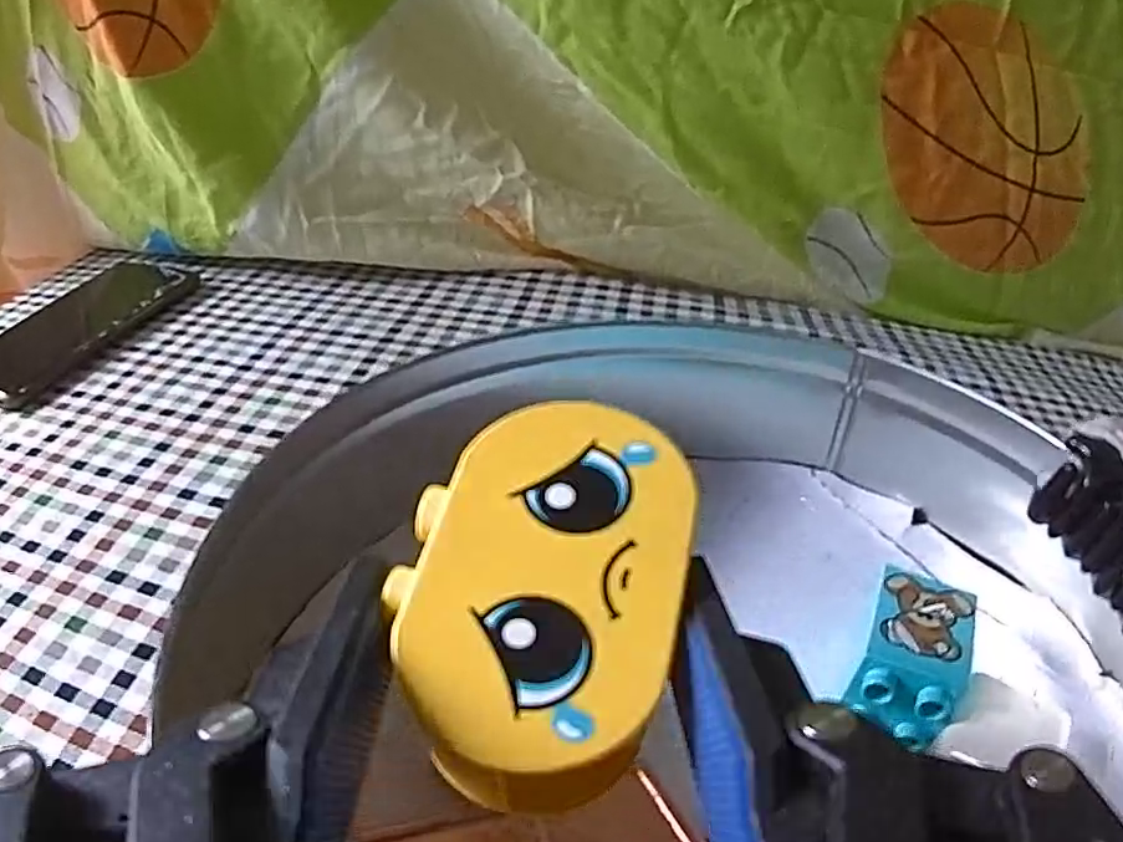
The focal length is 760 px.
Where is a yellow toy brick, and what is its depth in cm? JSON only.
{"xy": [539, 603], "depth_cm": 10.2}
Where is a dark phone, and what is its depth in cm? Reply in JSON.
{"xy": [27, 357], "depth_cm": 33.1}
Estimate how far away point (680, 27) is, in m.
0.36
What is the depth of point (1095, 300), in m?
0.40
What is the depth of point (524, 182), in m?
0.43
